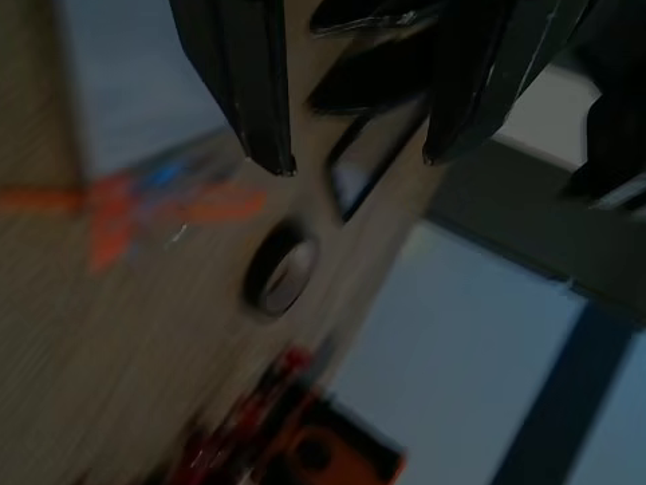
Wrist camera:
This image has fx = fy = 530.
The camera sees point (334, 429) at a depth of 0.384 m.
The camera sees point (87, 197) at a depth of 0.132 m.
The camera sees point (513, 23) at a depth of 0.070 m.
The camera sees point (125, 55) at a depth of 0.118 m.
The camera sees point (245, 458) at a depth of 0.353 m.
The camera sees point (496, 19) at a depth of 0.071 m.
